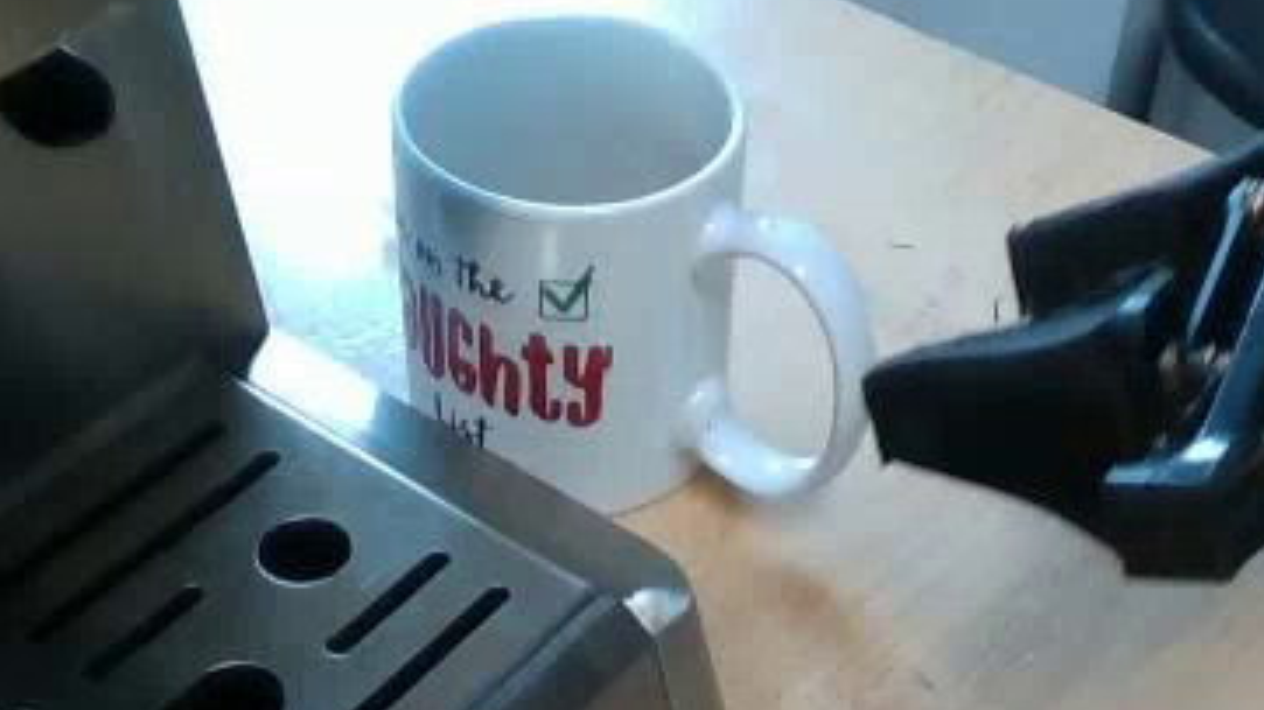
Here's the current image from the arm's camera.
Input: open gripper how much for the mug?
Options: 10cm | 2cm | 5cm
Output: 10cm
